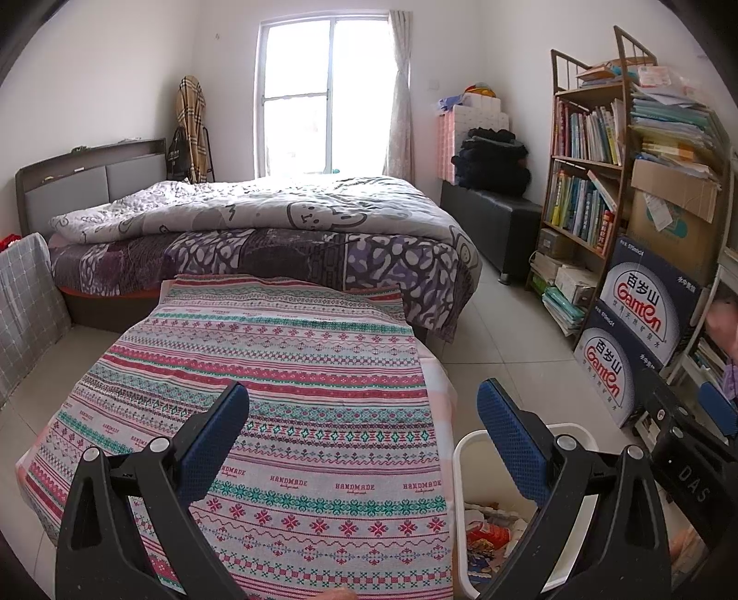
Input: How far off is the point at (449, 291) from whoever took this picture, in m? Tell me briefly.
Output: Roughly 0.648m from the viewpoint.
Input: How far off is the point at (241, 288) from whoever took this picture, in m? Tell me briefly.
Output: Roughly 0.612m from the viewpoint.
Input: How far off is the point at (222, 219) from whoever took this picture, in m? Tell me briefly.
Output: Roughly 0.730m from the viewpoint.
